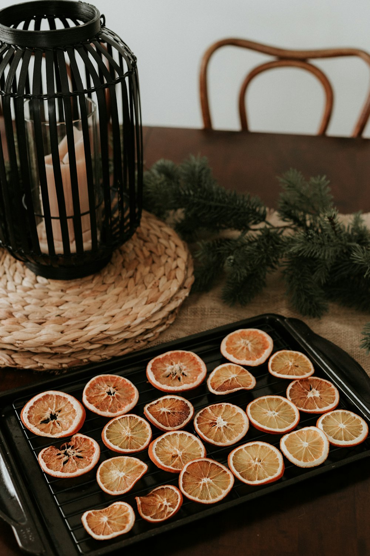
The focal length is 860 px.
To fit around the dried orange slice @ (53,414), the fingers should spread 7 centimeters.
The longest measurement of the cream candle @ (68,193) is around 14 centimeters.
